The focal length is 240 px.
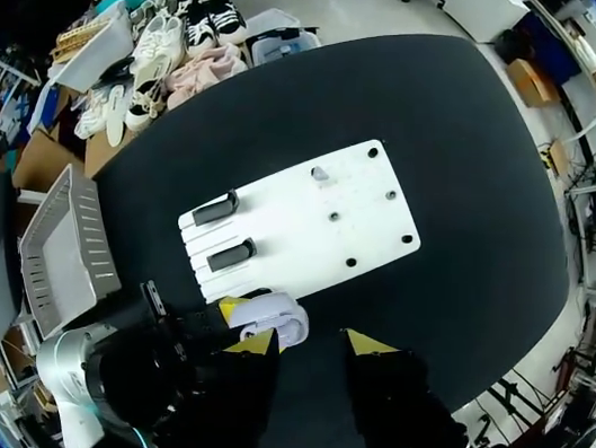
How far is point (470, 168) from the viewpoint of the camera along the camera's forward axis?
11.63 inches

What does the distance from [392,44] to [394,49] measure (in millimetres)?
13

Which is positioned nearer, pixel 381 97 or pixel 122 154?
pixel 381 97

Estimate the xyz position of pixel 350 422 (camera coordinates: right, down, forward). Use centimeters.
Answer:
(8.2, 32.3, 28.1)

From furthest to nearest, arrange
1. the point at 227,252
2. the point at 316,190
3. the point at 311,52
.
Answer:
the point at 311,52 > the point at 316,190 > the point at 227,252

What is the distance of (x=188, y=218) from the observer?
1.004 ft

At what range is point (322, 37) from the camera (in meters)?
1.117

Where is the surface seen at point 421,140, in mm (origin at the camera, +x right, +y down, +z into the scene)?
(180, -127, 302)

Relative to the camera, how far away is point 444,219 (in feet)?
0.961

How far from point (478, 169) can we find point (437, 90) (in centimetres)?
15.0

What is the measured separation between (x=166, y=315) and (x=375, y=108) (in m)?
0.360

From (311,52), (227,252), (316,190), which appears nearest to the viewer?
(227,252)

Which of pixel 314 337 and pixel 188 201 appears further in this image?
pixel 188 201

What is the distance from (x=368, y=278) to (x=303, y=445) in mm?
328

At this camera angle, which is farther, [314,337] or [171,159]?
[171,159]

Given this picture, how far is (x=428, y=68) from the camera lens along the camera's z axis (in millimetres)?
311

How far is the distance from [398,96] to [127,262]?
19.95 inches

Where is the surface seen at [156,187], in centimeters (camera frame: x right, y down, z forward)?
(-22.2, -6.0, 32.2)

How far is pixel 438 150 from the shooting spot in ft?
0.984

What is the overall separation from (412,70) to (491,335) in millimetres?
483

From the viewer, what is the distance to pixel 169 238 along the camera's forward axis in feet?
1.031

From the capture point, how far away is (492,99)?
301mm

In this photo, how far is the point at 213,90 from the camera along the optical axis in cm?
32.7
